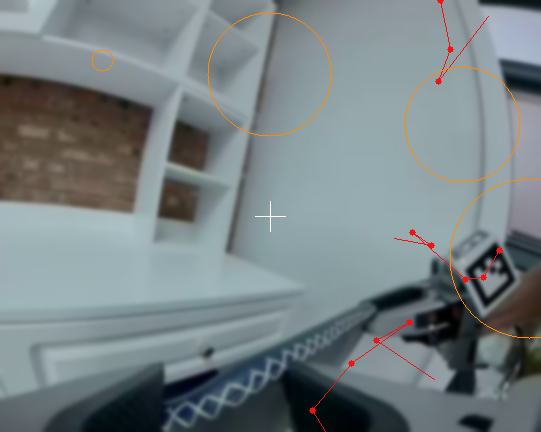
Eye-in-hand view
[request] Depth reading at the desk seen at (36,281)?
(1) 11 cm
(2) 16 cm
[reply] (2)
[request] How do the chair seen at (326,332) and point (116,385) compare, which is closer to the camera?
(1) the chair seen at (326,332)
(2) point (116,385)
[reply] (2)
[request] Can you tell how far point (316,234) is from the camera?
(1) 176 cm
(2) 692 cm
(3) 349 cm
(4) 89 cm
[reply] (4)
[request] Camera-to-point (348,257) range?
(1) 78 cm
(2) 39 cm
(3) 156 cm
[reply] (1)
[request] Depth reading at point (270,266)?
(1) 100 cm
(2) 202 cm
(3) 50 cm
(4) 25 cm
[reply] (1)
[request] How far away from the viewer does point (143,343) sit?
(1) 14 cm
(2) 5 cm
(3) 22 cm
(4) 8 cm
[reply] (3)
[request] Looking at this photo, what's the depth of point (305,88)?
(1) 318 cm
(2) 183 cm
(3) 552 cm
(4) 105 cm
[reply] (4)
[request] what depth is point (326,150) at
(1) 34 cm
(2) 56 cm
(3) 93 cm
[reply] (3)
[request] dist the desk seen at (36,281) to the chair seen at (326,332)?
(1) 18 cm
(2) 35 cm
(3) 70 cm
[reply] (2)
